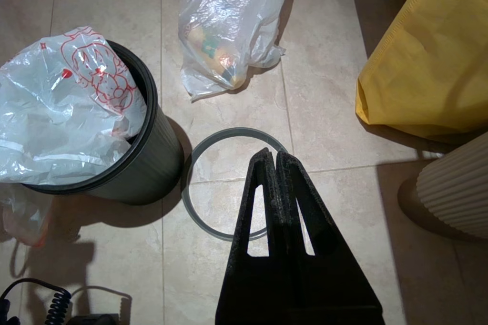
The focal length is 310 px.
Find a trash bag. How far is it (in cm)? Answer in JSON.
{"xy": [228, 27], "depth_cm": 69.4}
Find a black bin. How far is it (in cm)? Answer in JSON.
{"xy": [139, 179], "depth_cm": 51.6}
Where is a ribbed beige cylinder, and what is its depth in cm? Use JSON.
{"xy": [487, 187], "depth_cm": 40.6}
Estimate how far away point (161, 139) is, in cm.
51.8
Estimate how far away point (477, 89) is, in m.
0.475
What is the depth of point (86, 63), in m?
0.435
